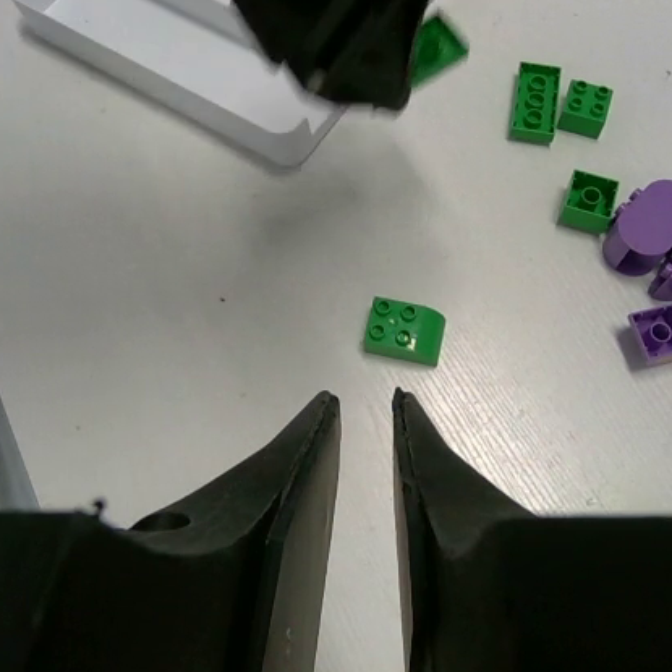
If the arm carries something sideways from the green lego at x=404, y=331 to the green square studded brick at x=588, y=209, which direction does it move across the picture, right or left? right
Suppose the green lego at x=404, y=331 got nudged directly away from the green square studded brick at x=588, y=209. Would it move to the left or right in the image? left
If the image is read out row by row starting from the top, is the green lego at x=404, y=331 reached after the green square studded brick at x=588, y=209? yes
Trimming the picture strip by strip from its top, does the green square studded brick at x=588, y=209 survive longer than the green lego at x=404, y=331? no
